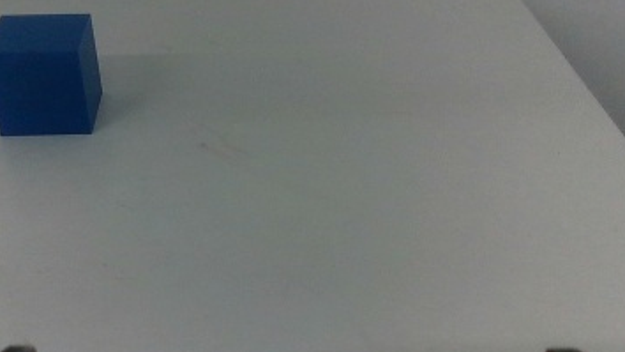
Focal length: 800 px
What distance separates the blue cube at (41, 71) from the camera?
0.422 meters.
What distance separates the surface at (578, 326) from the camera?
0.338 meters.
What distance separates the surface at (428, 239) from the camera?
0.383 meters.
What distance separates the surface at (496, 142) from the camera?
0.457 meters.
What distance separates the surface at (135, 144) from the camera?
0.445 meters.
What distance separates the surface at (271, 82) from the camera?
0.511 meters.
